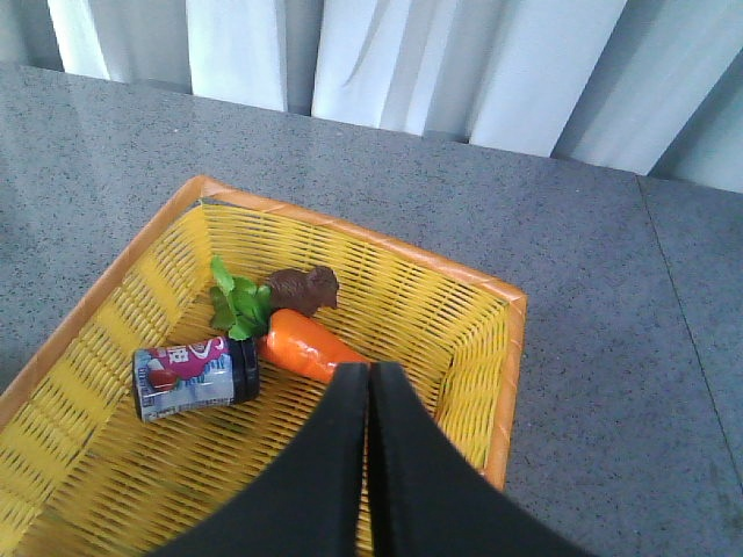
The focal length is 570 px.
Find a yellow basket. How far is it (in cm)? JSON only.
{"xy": [96, 482], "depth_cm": 36.6}
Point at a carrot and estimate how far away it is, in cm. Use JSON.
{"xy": [297, 342], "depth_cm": 39.9}
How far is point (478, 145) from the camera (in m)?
0.660
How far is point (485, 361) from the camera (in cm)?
42.8
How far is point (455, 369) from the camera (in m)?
0.454
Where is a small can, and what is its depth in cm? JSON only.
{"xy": [213, 371], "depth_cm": 37.9}
